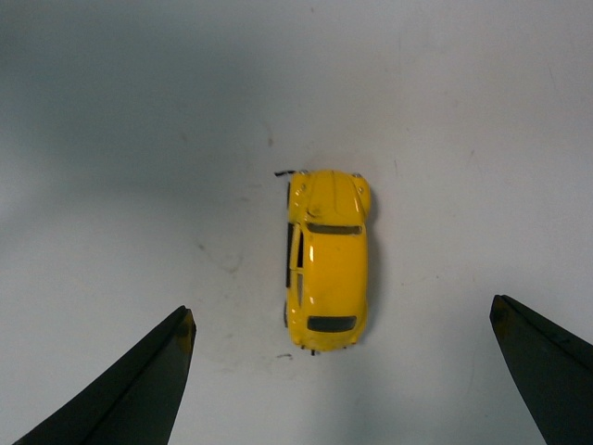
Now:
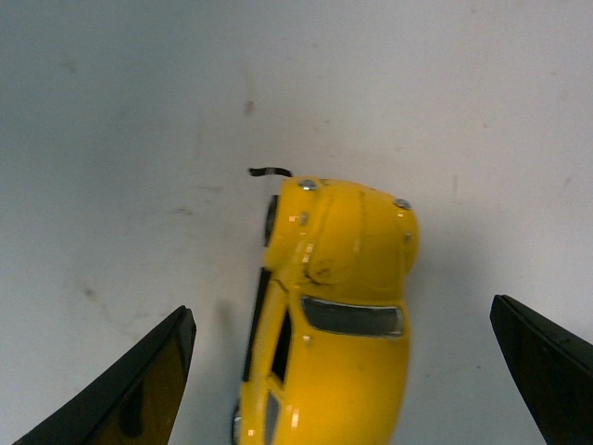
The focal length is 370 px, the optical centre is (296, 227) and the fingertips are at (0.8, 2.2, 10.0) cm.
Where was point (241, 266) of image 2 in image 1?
[277, 224]
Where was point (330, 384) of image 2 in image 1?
[322, 254]
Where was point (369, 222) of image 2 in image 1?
[337, 184]
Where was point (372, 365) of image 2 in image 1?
[344, 247]
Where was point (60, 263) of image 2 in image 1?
[186, 233]
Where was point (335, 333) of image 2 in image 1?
[324, 234]
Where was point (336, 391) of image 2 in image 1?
[326, 257]
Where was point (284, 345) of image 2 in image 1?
[301, 248]
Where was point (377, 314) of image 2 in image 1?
[347, 228]
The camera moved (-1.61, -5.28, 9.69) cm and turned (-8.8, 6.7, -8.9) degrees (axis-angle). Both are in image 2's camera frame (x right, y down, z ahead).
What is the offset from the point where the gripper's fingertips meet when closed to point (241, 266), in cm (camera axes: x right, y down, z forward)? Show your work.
Same point in image 1: (277, 224)
Lens distortion: small
Without the rotation = (277, 224) rotated by (8.8, -6.7, 8.9) degrees = (238, 160)
Parallax in y = 160 − 266 = -106 px
Pixels from centre = 160 − 227 = -67 px
Depth = (focal length × move down − pixels from centre × move ahead) ÷ parallax = (370 × (-5.28) − (-67) × 9.69) ÷ (-106) = (-1953.6 − (-649.23)) ÷ (-106) = -1304.37 ÷ (-106) = 12.3 cm
Right of the camera = (x − centre x) × depth ÷ focal length = (241 − 296) × 12.3 ÷ 370 = -1.8 cm
Down from the camera = (y − centre y) × depth ÷ focal length = (266 − 227) × 12.3 ÷ 370 = 1.3 cm
Offset = (right, down, depth) − fingertips = (-1.8, 1.3, 12.3) − (0.8, 2.2, 10.0) = (-2.6, -0.9, 2.3) cm
Would closing now pinch that exact spot? no
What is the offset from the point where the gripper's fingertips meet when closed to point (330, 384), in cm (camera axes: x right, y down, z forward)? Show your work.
Same point in image 1: (322, 254)
Lens distortion: small
Without the rotation = (322, 254) rotated by (8.8, -6.7, 8.9) degrees = (279, 198)
Parallax in y = 198 − 384 = -186 px
Pixels from centre = 198 − 227 = -29 px
Depth = (focal length × move down − pixels from centre × move ahead) ÷ parallax = (370 × (-5.28) − (-29) × 9.69) ÷ (-186) = (-1953.6 − (-281.01)) ÷ (-186) = -1672.59 ÷ (-186) = 9.0 cm
Right of the camera = (x − centre x) × depth ÷ focal length = (330 − 296) × 9.0 ÷ 370 = 0.8 cm
Down from the camera = (y − centre y) × depth ÷ focal length = (384 − 227) × 9.0 ÷ 370 = 3.8 cm
Offset = (right, down, depth) − fingertips = (0.8, 3.8, 9.0) − (0.8, 2.2, 10.0) = (0.0, 1.6, -1.0) cm
Would closing now pinch that exact spot? yes
